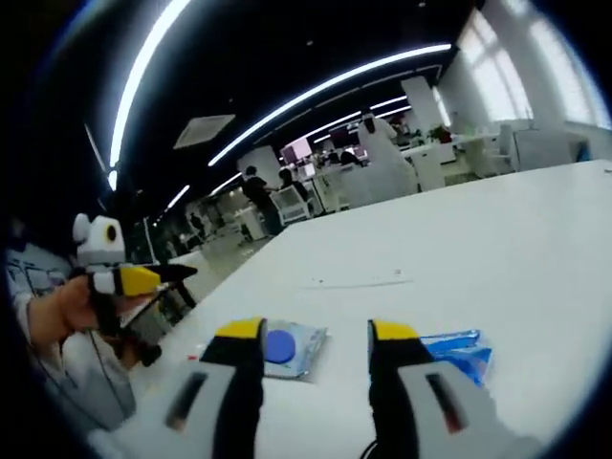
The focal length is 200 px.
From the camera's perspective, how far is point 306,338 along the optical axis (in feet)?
1.076

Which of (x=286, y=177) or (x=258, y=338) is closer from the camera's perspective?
(x=258, y=338)

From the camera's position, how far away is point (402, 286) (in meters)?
0.368

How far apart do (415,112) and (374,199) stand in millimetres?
4674

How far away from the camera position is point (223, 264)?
153.59 inches

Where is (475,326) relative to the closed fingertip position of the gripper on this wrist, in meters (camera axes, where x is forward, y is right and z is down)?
(0.073, 0.227, 0.082)

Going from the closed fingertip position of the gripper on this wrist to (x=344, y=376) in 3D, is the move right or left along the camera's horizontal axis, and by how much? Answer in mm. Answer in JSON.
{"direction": "right", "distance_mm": 33}

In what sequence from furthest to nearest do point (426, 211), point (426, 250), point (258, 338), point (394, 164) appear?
point (394, 164) > point (426, 211) > point (426, 250) > point (258, 338)

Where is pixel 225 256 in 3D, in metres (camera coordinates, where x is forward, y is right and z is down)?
(4.406, -2.116, 0.552)

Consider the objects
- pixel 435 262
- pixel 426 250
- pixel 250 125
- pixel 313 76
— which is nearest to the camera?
pixel 435 262

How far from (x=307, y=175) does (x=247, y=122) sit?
1930 mm

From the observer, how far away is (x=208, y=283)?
1938mm

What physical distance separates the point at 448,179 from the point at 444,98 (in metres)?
2.857

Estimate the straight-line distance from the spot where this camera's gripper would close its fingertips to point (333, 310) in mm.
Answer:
287

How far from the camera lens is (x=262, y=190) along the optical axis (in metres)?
3.561

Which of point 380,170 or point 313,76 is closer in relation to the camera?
point 380,170

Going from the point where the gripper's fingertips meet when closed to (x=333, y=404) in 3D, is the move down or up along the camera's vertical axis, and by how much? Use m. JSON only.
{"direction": "down", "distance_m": 0.176}

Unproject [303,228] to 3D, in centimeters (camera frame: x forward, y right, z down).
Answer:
(107.0, -5.8, -2.9)

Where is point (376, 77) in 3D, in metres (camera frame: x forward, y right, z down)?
(3.558, 1.472, -3.717)

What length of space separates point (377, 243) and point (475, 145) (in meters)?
3.077

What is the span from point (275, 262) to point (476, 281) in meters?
0.674

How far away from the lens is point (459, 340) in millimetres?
190

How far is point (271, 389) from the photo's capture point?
250mm

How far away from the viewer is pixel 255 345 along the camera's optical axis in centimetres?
7.1

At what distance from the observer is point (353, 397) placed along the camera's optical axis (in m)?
0.199

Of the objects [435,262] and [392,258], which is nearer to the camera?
[435,262]

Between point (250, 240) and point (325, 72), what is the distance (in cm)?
411.4
